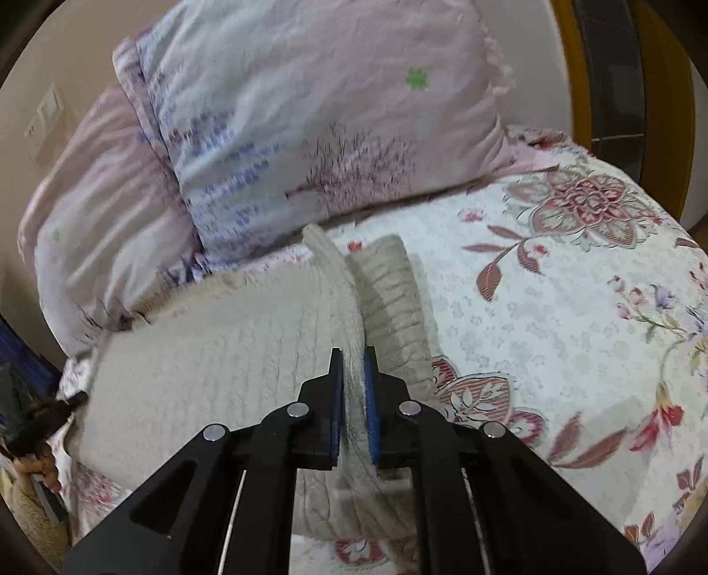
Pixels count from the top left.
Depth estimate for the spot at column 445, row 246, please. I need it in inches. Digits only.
8.6
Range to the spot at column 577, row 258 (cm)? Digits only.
15.9
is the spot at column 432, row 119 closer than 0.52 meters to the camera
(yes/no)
Yes
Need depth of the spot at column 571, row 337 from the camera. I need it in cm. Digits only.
12.5
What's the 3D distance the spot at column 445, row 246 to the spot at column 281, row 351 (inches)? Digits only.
6.1
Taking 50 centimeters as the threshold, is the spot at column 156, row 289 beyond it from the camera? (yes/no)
No
